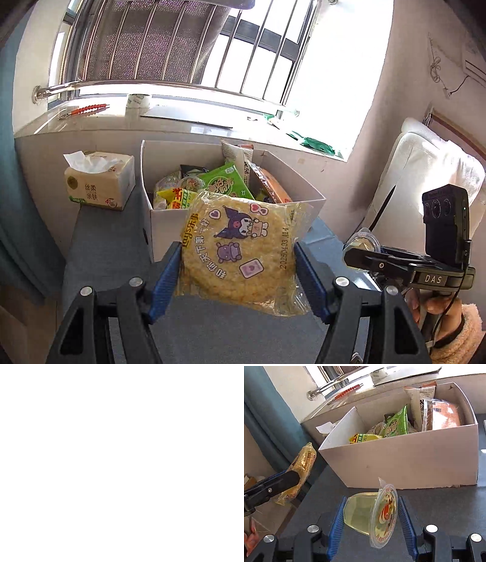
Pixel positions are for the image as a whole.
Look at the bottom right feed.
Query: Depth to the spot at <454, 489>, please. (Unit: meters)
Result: 0.227 meters
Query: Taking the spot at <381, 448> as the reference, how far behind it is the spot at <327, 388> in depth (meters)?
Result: 0.655 meters
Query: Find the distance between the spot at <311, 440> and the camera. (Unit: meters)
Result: 0.747 meters
